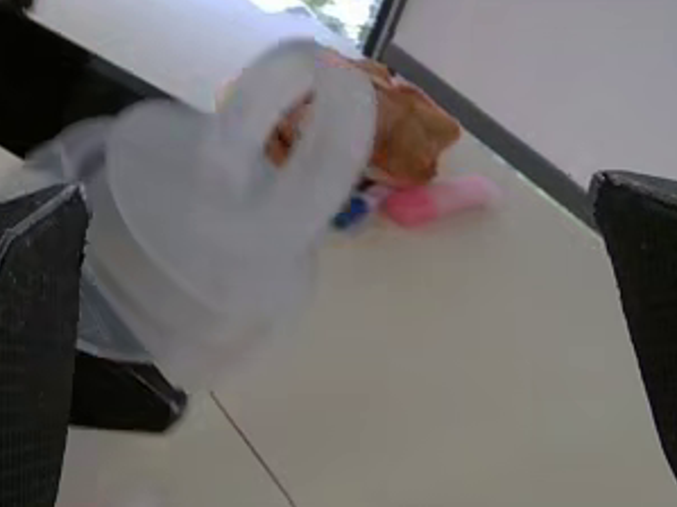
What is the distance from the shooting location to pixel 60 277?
0.295ft

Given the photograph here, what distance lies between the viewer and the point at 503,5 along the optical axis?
0.807 metres

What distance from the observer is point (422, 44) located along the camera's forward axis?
0.862 meters

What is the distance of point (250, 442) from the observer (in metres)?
0.400

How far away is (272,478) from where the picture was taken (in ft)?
1.275

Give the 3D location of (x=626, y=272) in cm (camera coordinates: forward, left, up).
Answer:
(9.8, -2.9, -0.2)

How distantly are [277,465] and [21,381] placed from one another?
329 millimetres

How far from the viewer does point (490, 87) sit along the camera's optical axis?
82.7 cm

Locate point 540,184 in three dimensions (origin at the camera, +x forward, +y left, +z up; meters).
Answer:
(0.801, -0.171, 0.060)

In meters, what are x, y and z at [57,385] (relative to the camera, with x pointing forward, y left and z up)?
(0.088, 0.028, -0.013)

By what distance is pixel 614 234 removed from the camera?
101 millimetres

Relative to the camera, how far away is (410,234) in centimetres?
62.3

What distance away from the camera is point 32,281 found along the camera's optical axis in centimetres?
8.1
